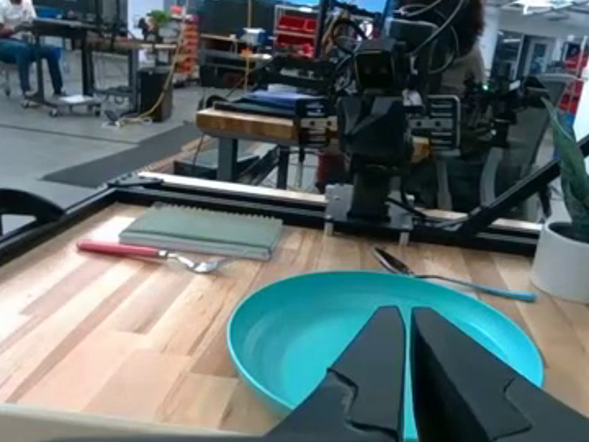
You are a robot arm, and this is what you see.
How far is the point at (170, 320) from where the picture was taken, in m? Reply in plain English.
Looking through the camera, the point at (170, 320) is about 0.49 metres away.

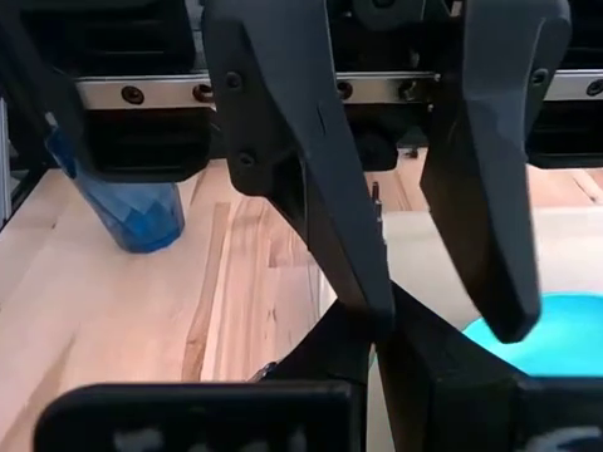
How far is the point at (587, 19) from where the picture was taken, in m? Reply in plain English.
Looking through the camera, the point at (587, 19) is about 0.10 metres away.

